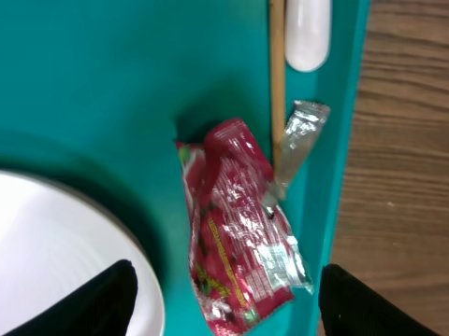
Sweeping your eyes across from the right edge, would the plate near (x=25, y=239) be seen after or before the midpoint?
after
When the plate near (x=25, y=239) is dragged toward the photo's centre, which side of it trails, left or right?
left
